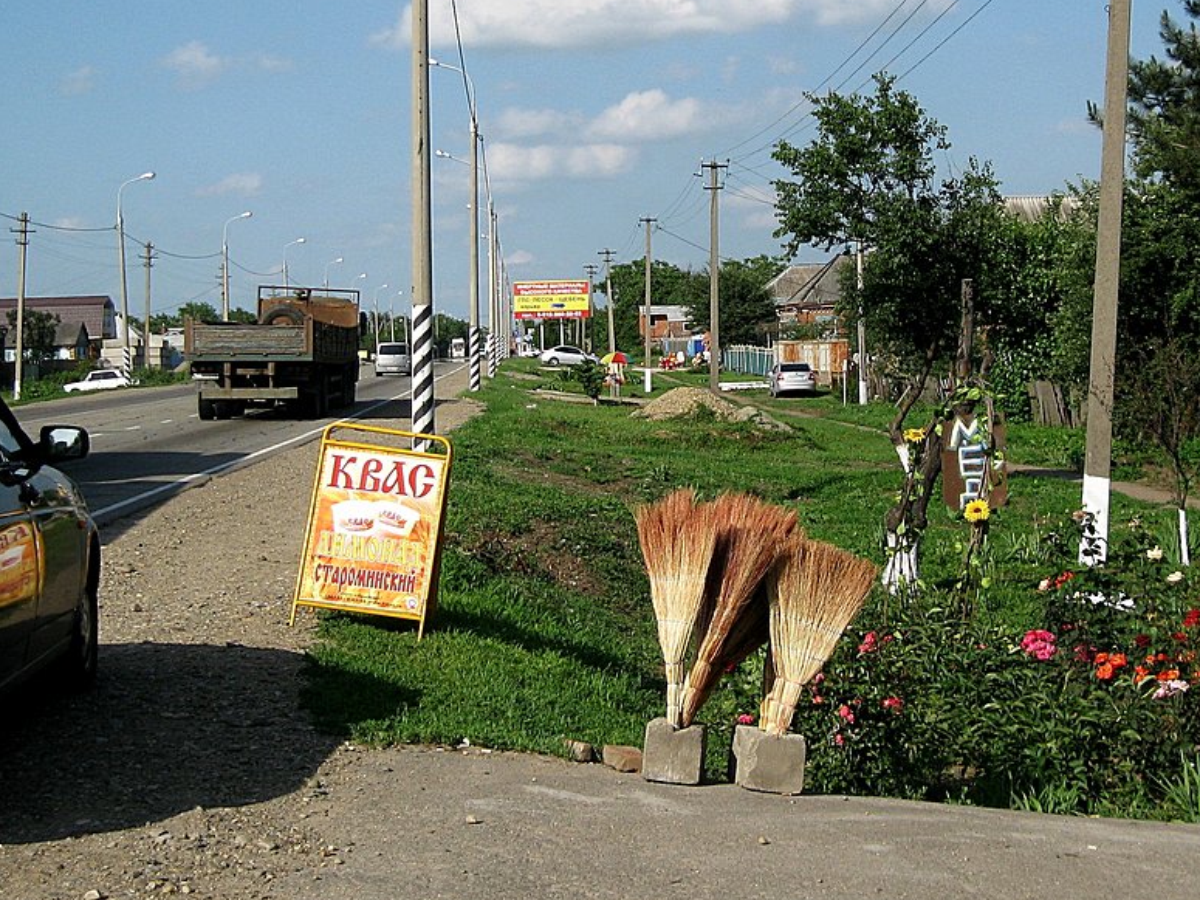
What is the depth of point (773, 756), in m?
7.355
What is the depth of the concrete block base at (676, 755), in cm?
747.3
